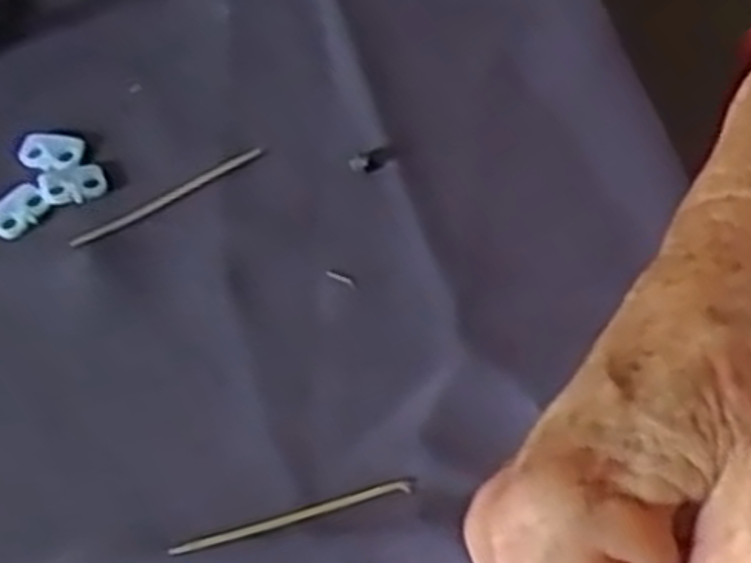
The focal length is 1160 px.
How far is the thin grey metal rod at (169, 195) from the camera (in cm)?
34.1
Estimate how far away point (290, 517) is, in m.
0.29
